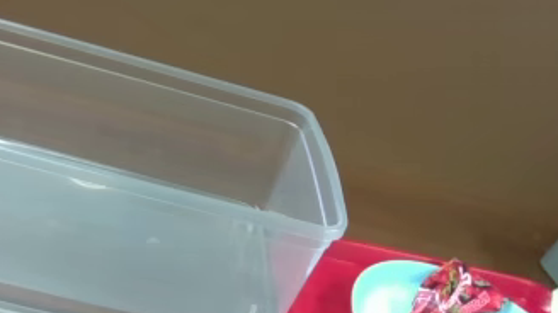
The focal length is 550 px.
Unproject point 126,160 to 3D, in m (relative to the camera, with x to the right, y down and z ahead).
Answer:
(-0.128, 0.004, 0.452)

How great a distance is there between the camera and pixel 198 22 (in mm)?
567

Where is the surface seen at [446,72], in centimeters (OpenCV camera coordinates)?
(18.2, -9.1, 63.4)

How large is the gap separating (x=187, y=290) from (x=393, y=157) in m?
0.42

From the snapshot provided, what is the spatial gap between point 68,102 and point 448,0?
0.40m

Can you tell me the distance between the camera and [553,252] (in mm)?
594

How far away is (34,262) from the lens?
0.979 feet

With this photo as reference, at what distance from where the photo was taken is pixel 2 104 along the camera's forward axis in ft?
1.38

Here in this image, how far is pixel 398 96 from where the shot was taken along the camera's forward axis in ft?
2.10

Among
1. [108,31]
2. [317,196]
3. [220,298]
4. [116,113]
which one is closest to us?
[220,298]

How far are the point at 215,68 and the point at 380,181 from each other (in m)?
0.23

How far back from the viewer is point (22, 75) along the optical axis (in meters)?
0.41

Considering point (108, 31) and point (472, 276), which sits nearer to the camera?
point (472, 276)

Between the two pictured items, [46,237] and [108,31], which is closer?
[46,237]

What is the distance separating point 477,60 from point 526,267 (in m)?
0.23

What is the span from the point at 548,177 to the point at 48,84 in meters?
0.60

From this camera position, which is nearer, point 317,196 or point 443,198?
point 317,196

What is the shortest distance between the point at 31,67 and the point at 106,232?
0.20m

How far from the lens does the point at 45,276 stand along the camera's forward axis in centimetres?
30.4

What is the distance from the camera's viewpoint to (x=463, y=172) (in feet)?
2.29

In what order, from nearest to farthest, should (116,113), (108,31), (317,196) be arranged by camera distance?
(317,196)
(116,113)
(108,31)

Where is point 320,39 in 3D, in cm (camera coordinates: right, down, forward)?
(4.2, -12.1, 59.6)

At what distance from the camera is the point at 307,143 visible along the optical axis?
41.0cm
